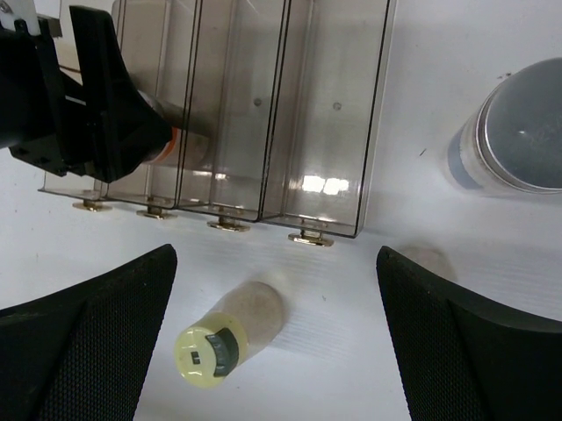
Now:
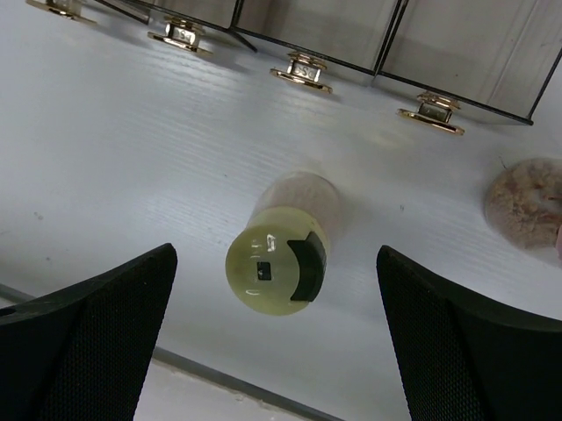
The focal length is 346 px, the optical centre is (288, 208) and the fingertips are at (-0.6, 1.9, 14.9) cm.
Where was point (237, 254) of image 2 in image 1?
[179, 347]
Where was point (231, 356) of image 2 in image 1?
out of view
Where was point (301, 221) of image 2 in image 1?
[218, 321]
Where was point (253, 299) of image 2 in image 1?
[192, 378]
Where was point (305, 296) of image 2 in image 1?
[221, 372]
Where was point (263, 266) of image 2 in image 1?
[194, 354]
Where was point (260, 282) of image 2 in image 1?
[194, 366]
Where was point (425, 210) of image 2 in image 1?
[339, 298]
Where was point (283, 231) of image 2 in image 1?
[202, 330]
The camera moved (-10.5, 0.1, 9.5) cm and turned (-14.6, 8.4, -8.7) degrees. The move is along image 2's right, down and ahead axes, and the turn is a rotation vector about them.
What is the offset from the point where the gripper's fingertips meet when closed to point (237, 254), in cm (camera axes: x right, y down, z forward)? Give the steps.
Match in image 1: (179, 347)
Lens distortion: small
Without the rotation = (179, 347) rotated by (14.6, -8.4, 8.7) degrees = (115, 236)
Shift in x = 115 − 237 = -122 px
Pixels from centre = 115 − 288 = -173 px
Depth = (focal length × move right − pixels from centre × move ahead) ÷ shift = (346 × (-10.5) − (-173) × 9.5) ÷ (-122) = (-3633 − (-1643.5)) ÷ (-122) = -1989.5 ÷ (-122) = 16.3 cm
Right of the camera = (x − centre x) × depth ÷ focal length = (237 − 288) × 16.3 ÷ 346 = -2.4 cm
Down from the camera = (y − centre y) × depth ÷ focal length = (254 − 208) × 16.3 ÷ 346 = 2.2 cm
Offset = (right, down, depth) − fingertips = (-2.4, 2.2, 16.3) − (-0.6, 1.9, 14.9) = (-1.8, 0.3, 1.4) cm
Would the fingertips close on that exact spot? maybe
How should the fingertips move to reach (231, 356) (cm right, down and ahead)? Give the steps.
Match in image 1: out of view, so can't triangulate
Estimated depth ≈ 30.2 cm
Right of the camera ≈ -5.1 cm
Down from the camera ≈ 13.1 cm
Offset = (right, down, depth) − fingertips = (-5.1, 13.1, 30.2) − (-0.6, 1.9, 14.9) = (-4.5, 11.2, 15.3) cm
Would the fingertips close on that exact spot? no
